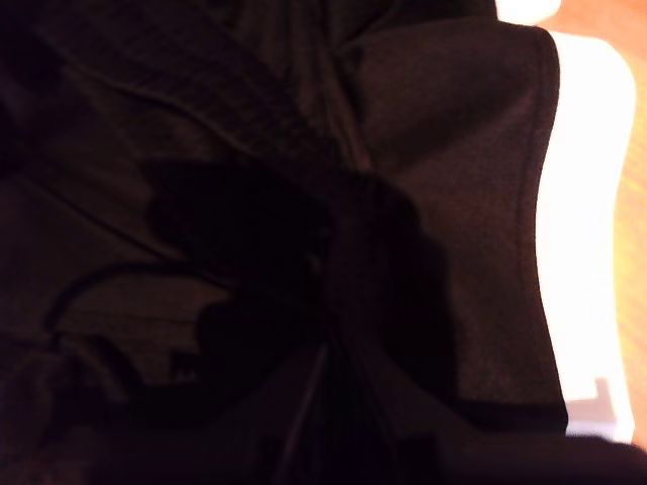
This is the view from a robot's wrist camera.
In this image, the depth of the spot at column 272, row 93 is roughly 16.9 centimetres.
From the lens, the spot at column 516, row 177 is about 15.7 centimetres away.
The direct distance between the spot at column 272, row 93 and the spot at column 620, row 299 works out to 14.7 centimetres.
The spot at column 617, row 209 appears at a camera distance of 17.1 centimetres.
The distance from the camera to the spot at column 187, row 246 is 16.3 centimetres.
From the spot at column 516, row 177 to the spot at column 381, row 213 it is 4.7 centimetres.
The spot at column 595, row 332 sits 16.5 centimetres from the camera.
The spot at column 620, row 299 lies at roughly 16.7 centimetres from the camera.
